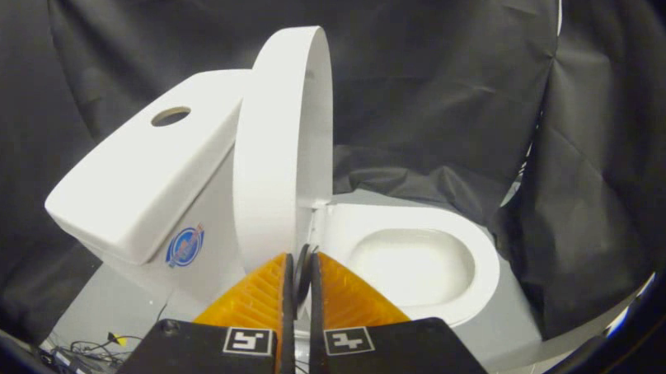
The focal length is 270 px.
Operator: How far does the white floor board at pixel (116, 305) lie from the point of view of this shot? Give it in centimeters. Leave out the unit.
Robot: 59.3
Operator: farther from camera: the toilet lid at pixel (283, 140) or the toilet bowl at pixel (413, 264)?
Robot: toilet bowl
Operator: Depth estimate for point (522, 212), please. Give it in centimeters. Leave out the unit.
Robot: 98.0
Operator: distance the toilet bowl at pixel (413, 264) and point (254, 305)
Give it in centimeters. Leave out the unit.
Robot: 60.2
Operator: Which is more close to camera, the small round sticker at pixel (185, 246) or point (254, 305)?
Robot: point (254, 305)
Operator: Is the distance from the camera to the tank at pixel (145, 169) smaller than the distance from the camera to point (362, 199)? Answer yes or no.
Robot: yes
